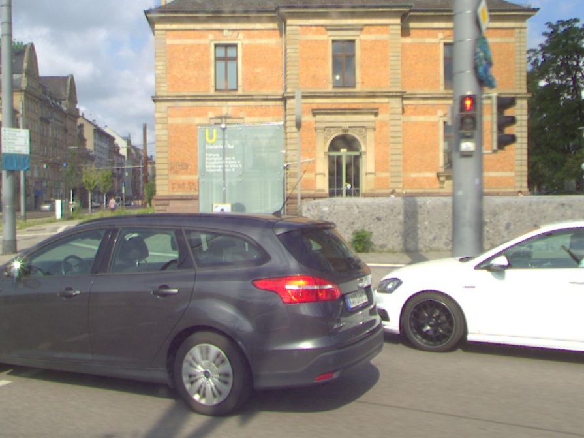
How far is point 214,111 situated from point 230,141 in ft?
30.5

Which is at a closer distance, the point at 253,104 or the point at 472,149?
the point at 472,149

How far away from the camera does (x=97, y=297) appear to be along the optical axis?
514cm

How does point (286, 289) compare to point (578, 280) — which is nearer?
point (286, 289)

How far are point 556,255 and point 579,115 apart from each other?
2439 inches

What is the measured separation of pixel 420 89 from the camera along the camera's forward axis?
116 feet

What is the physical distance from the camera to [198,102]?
111ft

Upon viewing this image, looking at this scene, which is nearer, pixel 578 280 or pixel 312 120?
pixel 578 280

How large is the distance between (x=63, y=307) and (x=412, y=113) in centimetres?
3178

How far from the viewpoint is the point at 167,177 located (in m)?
33.9

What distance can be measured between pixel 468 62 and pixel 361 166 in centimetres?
2387

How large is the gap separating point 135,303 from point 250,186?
20.4 meters

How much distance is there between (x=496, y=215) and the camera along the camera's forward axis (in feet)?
57.7

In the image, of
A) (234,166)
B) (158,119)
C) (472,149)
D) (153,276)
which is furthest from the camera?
(158,119)

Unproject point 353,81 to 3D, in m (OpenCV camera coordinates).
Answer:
(3.15, -6.96, 34.13)

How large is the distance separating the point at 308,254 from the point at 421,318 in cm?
204

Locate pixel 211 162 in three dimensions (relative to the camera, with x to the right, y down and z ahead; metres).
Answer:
(-3.27, -2.18, 25.40)

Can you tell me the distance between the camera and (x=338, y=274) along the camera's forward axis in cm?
521

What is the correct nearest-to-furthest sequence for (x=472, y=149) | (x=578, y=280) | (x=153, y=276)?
(x=153, y=276) → (x=578, y=280) → (x=472, y=149)

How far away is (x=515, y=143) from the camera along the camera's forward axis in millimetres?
35840

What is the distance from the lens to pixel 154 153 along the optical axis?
33778 millimetres

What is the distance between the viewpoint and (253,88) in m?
34.3

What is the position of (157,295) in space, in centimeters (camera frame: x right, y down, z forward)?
(-106, 58, 495)
